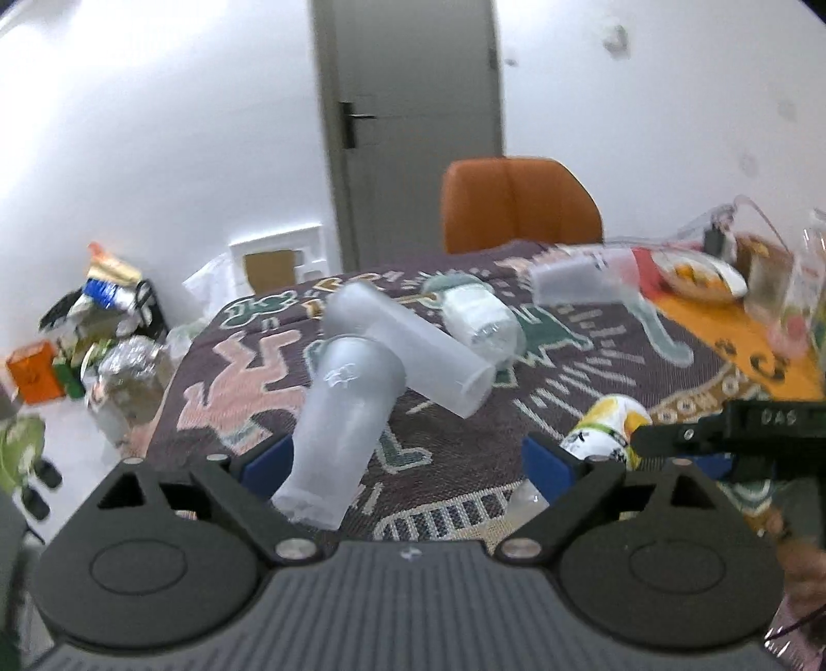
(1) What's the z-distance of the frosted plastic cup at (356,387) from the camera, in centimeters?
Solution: ~29.9 centimeters.
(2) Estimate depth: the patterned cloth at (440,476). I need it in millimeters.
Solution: ~297 millimeters.
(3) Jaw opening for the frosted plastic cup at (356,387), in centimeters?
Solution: ~6.3 centimeters.
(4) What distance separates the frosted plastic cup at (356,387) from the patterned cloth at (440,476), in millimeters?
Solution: ~98 millimeters.
